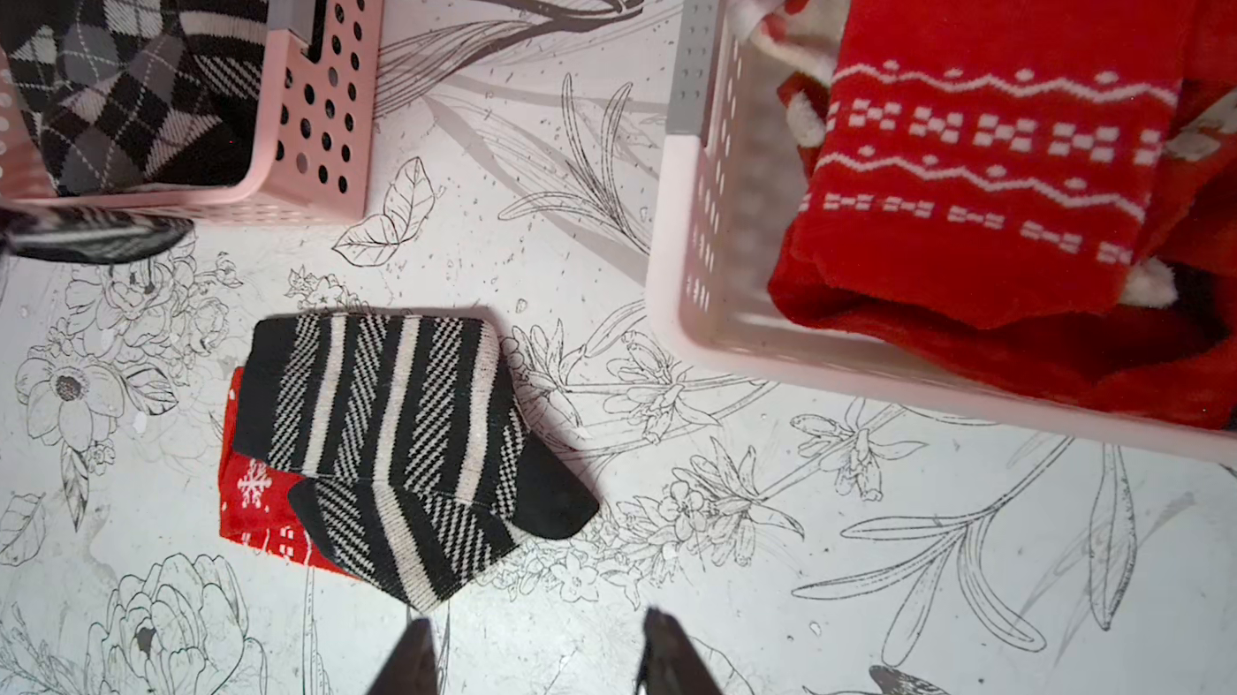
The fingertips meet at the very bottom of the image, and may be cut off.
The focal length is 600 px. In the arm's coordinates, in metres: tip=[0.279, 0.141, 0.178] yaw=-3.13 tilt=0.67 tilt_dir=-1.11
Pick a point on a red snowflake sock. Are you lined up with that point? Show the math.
Red snowflake sock: pixel (258, 491)
Going straight down, the gripper lands at: (672, 495)
Offset right in the image: about -0.207 m
Offset up in the image: about -0.007 m
Image right, in the arm's axes = (cos(yaw), sin(yaw)) = (cos(-3.13), sin(-3.13)) = (-1.000, -0.012)
Image up, in the arm's axes = (-sin(yaw), cos(yaw)) = (0.012, -1.000)
Move = offset right * image right + offset up * image up = -0.207 * (-1.000, -0.012) + (-0.007) * (0.012, -1.000) = (0.207, 0.009) m
Goal = tip + move = (0.279, 0.141) + (0.207, 0.009) = (0.486, 0.150) m
Distance to move = sqrt(0.207^2 + 0.009^2) = 0.207 m
Lined up (within 0.02 m)? 0.207 >= 0.02, so no
